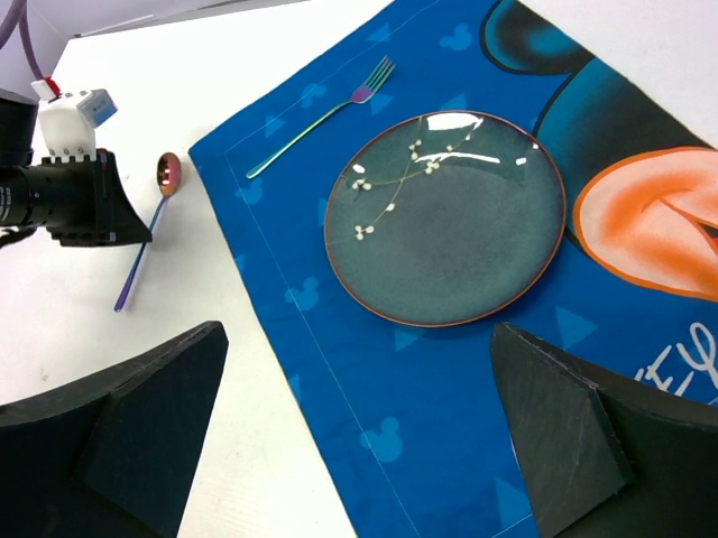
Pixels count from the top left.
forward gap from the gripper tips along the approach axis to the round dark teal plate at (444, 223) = 21.6 cm
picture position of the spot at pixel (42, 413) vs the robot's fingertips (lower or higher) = lower
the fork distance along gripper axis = 40.4 cm
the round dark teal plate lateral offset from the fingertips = 8.1 cm right
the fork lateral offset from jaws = 1.5 cm right
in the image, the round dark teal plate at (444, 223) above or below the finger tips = above
